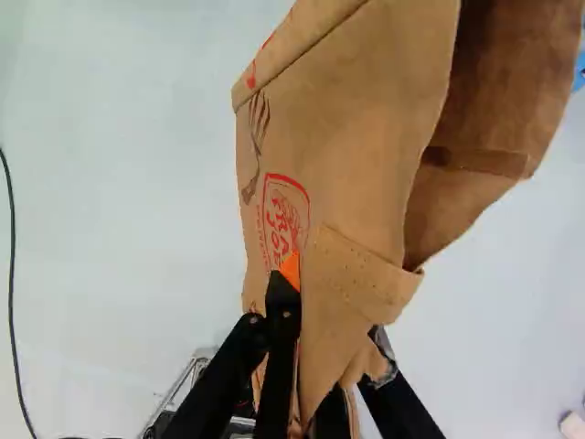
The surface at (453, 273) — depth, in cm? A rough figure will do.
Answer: roughly 89 cm
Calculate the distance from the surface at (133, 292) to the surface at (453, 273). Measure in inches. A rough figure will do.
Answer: roughly 51 in
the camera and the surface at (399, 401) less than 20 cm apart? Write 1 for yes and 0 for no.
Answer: 1
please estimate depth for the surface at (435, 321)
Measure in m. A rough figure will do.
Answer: roughly 0.89 m
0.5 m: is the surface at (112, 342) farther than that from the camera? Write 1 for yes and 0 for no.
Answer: 1
